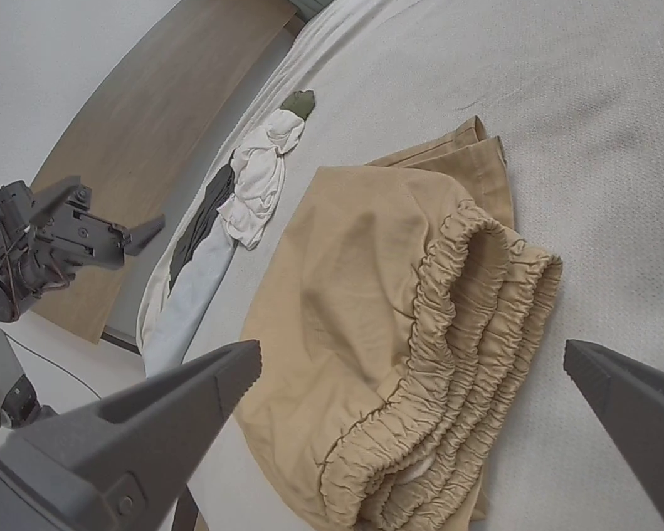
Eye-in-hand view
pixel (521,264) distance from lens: 11.1 cm.
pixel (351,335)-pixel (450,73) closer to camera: Pixel (351,335).
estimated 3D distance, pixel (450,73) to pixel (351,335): 24.8 cm.
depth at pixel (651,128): 9.7 cm.
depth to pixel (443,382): 12.6 cm.
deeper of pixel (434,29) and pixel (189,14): Pixel (189,14).
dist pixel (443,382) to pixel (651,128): 15.6 cm.
